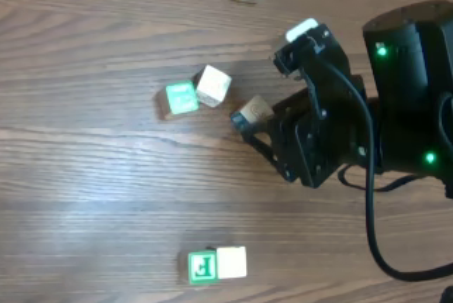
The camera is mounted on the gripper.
Determine whether the whitish block at (211, 86) is narrower than 0.07 meters.
1: No 2: Yes
2: Yes
